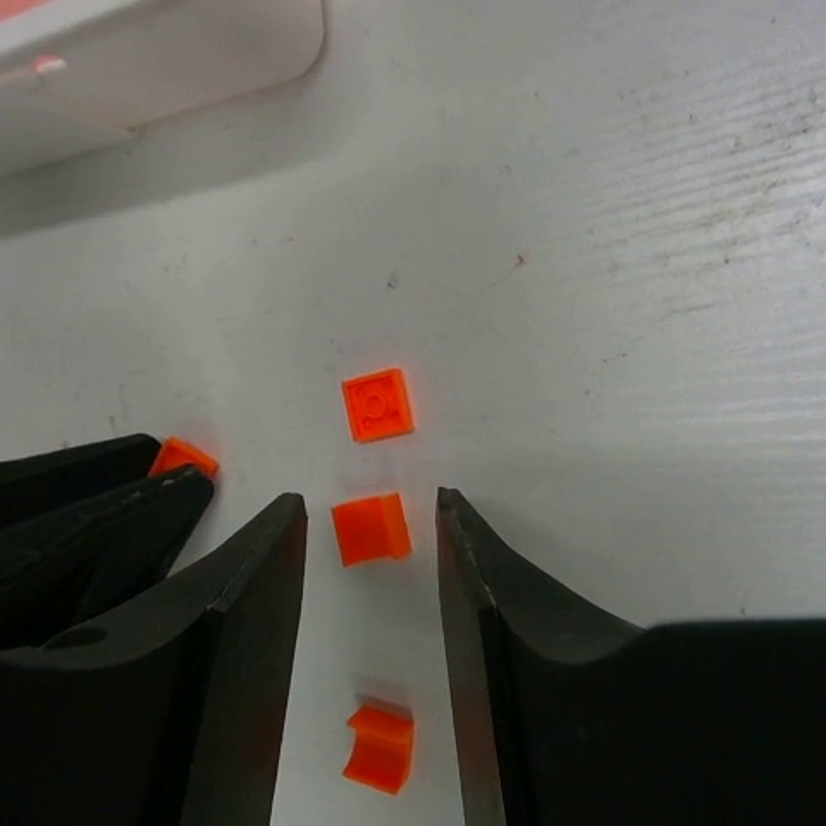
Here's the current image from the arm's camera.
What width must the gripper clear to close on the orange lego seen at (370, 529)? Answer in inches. Maybe 0.7 inches.
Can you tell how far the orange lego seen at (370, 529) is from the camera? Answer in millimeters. Looks like 174 millimeters.
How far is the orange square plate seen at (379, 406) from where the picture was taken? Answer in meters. Its depth is about 0.173 meters.
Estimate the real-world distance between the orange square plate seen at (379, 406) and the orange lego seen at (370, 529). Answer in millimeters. Estimated: 31 millimeters.
